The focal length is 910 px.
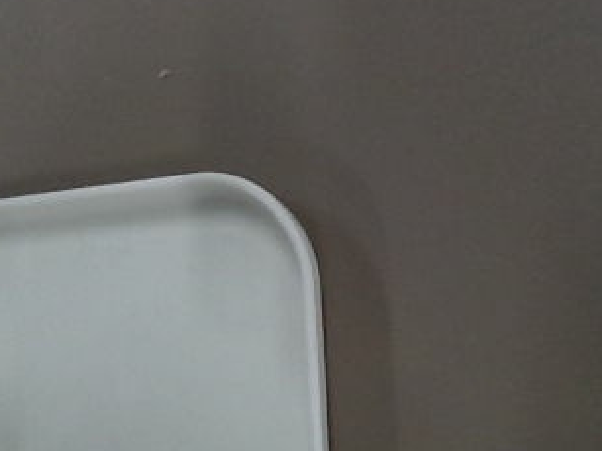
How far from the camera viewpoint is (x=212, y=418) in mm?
274

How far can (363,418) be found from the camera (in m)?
0.257

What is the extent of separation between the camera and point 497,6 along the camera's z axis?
0.804 feet

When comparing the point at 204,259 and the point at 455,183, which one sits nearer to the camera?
the point at 455,183

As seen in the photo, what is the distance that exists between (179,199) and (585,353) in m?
0.130

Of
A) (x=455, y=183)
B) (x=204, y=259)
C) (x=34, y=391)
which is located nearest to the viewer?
(x=455, y=183)

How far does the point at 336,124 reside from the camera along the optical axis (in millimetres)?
265

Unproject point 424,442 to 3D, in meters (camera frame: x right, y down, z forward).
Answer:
(0.034, 0.060, 0.248)

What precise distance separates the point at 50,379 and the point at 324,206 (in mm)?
108

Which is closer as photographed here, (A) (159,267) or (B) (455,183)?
(B) (455,183)

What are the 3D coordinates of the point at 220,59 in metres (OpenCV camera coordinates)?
(-0.024, -0.051, 0.284)

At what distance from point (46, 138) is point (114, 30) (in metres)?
0.043

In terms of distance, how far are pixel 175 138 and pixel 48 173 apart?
0.050 metres

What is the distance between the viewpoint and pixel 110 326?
0.958ft

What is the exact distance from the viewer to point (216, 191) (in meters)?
0.277

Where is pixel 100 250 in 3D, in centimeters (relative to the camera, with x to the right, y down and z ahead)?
(-6.3, 0.8, 29.7)

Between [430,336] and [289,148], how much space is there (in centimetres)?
7.0

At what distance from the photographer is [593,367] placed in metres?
0.229

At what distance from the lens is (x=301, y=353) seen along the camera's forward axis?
0.859 ft

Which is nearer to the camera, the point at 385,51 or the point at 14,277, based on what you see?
the point at 385,51

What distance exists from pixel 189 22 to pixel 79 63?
43 millimetres

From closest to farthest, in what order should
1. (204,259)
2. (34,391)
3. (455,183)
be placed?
(455,183) < (204,259) < (34,391)

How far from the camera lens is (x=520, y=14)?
242 mm
